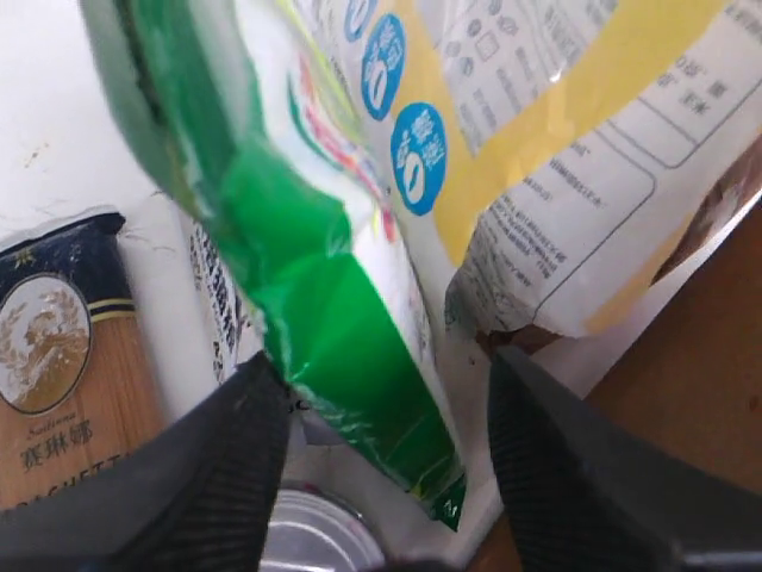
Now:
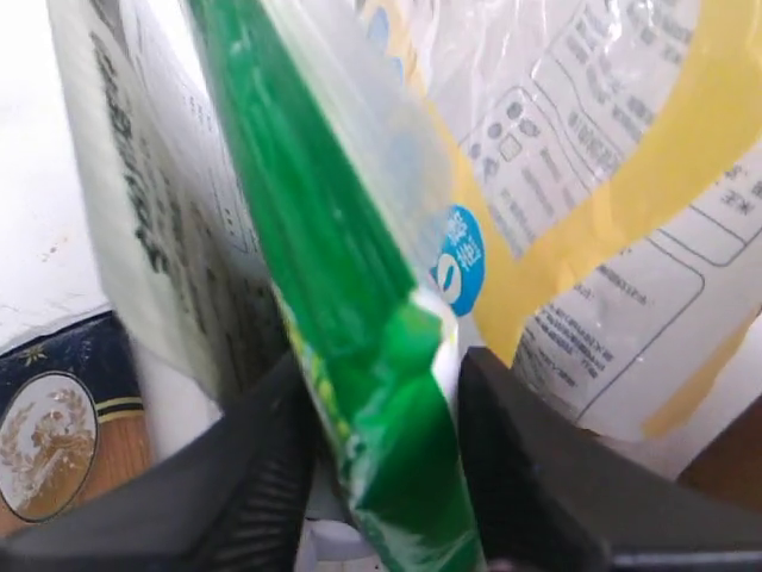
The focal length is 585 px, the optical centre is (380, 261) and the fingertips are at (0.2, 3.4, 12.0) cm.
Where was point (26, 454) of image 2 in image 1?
[20, 352]
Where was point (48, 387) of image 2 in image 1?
[39, 289]
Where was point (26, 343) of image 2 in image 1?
[14, 247]
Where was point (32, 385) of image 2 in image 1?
[23, 287]
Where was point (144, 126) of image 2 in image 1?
out of view
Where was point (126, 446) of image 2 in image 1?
[120, 343]
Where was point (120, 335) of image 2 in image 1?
[109, 239]
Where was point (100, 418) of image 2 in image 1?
[93, 318]
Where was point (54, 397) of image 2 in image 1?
[45, 298]
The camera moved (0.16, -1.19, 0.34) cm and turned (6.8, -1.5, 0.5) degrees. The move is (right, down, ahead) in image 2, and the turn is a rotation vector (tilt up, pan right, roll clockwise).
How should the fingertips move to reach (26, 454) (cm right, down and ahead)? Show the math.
Same point in image 1: (20, 352)
Lens distortion: small
Without the rotation = (20, 352) rotated by (-6.8, 1.5, -0.5) degrees = (33, 426)
Shift in y = 426 - 454 = -28 px
Pixels from centre = 426 - 261 = 165 px
Depth = (focal length * move down - pixels from centre * move ahead) / shift = (585 * (-1.19) - 165 * 0.34) / (-28) = (-696.15 - 56.1) / (-28) = -752.25 / (-28) = 26.9 cm
Right of the camera ≈ -16.0 cm
Down from the camera ≈ 8.8 cm
Offset = (right, down, depth) - fingertips = (-16.0, 8.8, 26.9) - (0.2, 3.4, 12.0) = (-16.2, 5.4, 14.9) cm
Between the fingers? no
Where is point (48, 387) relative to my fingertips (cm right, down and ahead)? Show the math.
Same point in image 1: (39, 289)
Lens distortion: small
Without the rotation = (39, 289) rotated by (-6.8, 1.5, -0.5) degrees = (56, 361)
Shift in y = 361 - 387 = -26 px
Pixels from centre = 361 - 261 = 100 px
Depth = (focal length * move down - pixels from centre * move ahead) / shift = (585 * (-1.19) - 100 * 0.34) / (-26) = (-696.15 - 34) / (-26) = -730.15 / (-26) = 28.1 cm
Right of the camera ≈ -15.7 cm
Down from the camera ≈ 6.0 cm
Offset = (right, down, depth) - fingertips = (-15.7, 6.0, 28.1) - (0.2, 3.4, 12.0) = (-15.9, 2.6, 16.1) cm
Between the fingers? no
